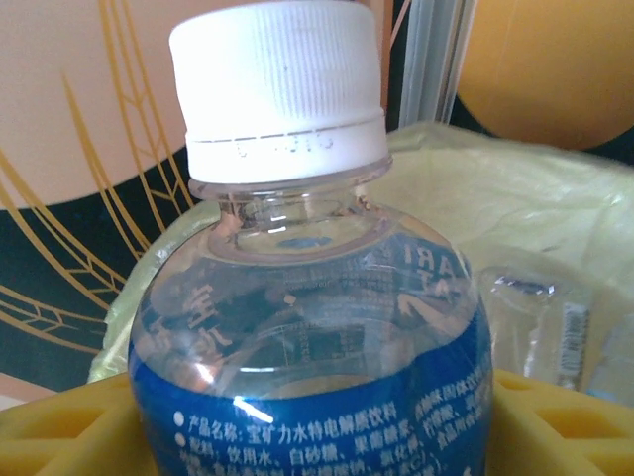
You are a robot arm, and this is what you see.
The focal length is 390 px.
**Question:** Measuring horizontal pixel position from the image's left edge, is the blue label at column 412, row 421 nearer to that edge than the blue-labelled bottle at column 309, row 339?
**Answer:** no

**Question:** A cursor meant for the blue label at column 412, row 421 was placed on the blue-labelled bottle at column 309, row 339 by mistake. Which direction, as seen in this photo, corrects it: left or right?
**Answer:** right

